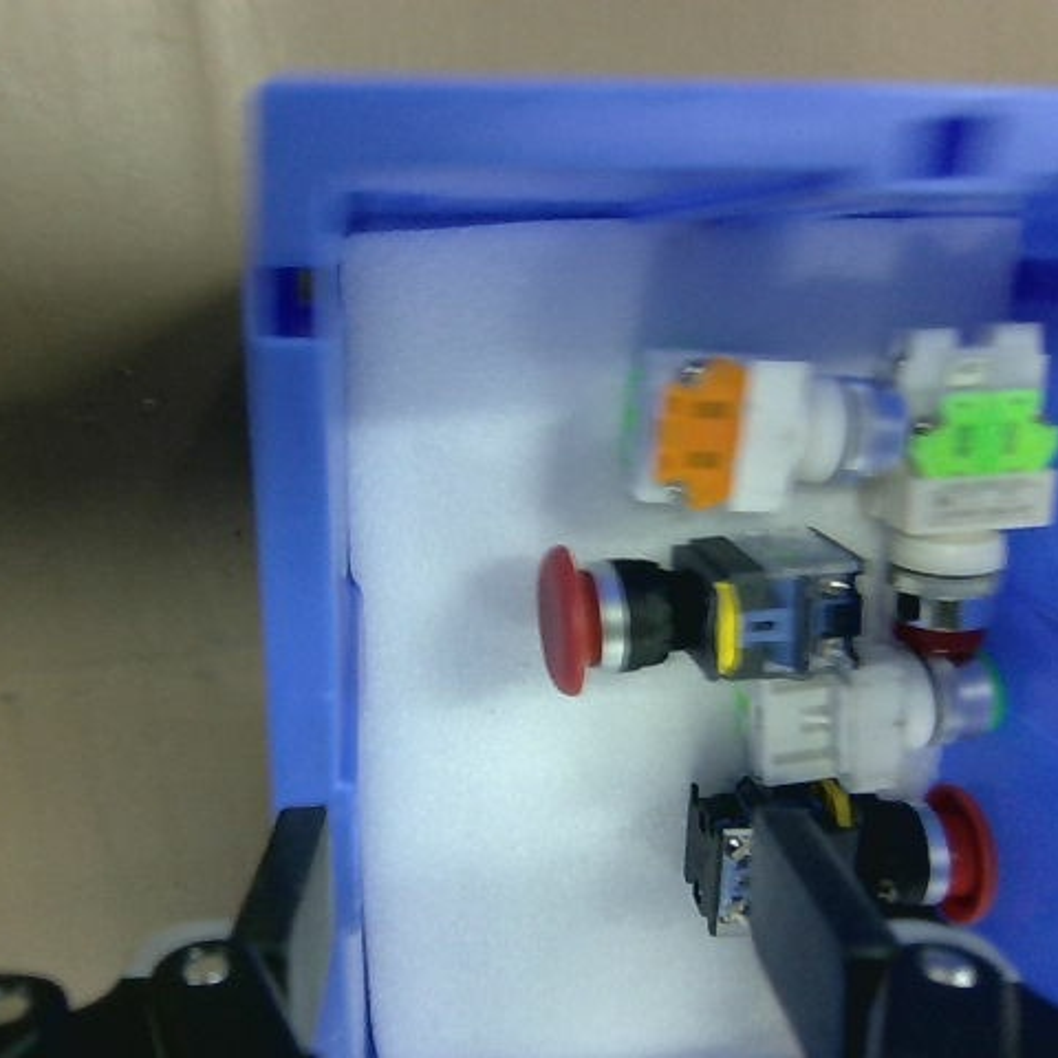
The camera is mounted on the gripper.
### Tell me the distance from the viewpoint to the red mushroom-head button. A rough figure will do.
10 inches

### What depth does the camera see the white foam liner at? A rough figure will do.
12 inches

